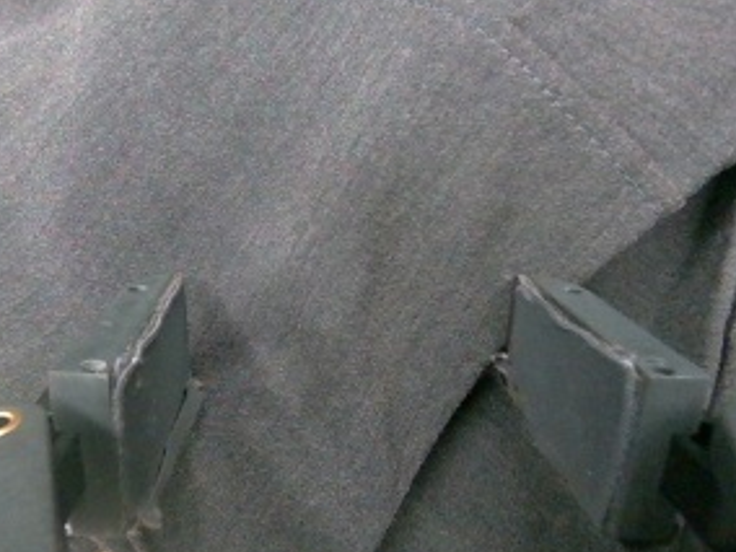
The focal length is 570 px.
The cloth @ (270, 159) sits 0.13 metres from the camera.
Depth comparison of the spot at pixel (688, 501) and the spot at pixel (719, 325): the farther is the spot at pixel (719, 325).
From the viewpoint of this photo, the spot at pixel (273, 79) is 0.13 metres away.
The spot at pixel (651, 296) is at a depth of 0.11 metres.
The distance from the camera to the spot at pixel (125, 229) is 0.12 metres.
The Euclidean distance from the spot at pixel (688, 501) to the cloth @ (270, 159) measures 0.10 metres.
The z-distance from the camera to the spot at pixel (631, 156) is 0.11 metres.
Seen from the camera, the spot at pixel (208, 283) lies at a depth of 0.11 metres.
